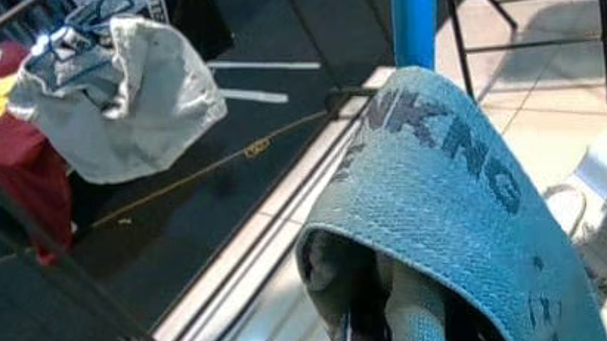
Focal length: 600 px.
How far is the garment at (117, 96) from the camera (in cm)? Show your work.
True span ≈ 28.3 cm
Edges: (66, 42), (176, 159)
Span in the image = √((176 − 66)² + (159 − 42)²) = 161 px
Distance from the camera = focal length × true span ÷ span in the image = 600 × 28.3 ÷ 161 = 105.5 cm
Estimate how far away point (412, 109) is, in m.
0.09
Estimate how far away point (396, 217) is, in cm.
8.1
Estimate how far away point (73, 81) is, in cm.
107.1
